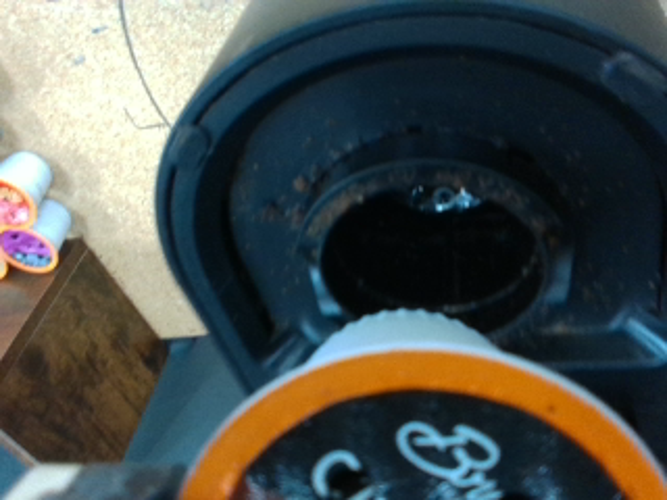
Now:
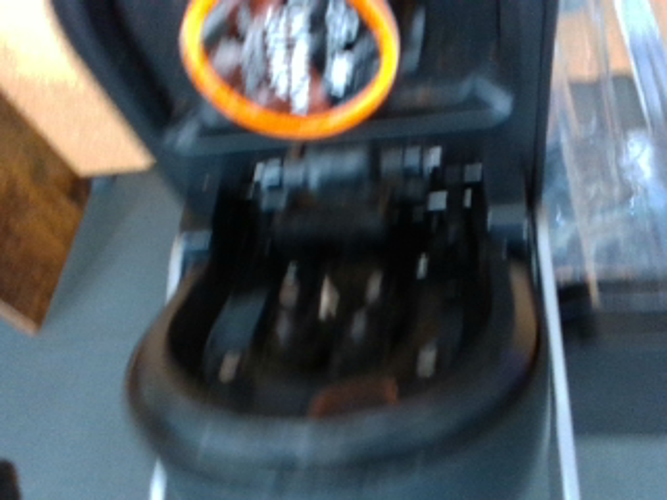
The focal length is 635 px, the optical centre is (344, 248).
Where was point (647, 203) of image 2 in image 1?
out of view
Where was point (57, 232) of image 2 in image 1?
[130, 398]
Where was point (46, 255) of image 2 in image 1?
[117, 423]
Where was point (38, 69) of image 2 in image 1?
[133, 240]
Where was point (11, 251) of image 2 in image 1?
[83, 419]
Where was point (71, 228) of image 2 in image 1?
[145, 394]
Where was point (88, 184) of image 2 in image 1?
[167, 348]
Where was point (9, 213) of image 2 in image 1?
[86, 380]
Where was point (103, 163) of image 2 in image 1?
[183, 328]
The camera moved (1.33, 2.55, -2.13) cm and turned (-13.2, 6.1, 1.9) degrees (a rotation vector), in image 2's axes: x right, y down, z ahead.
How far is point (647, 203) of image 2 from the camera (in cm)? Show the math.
Same point in image 1: out of view, so can't triangulate
Depth by eye ≈ 25.1 cm
